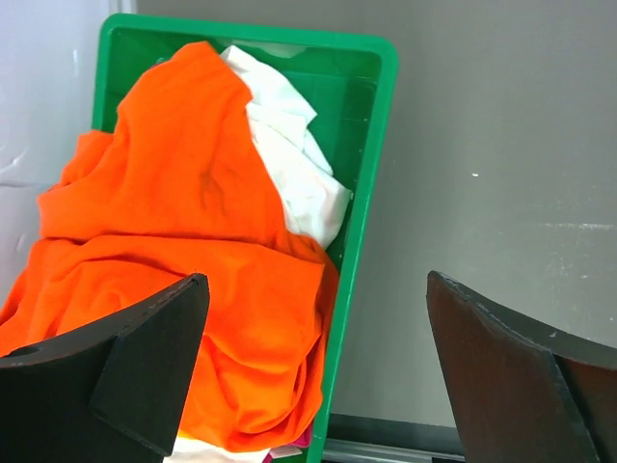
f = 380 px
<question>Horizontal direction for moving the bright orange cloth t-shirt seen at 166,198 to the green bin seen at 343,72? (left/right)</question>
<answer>Right</answer>
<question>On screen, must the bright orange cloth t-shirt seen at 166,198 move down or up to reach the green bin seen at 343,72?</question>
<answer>Up</answer>
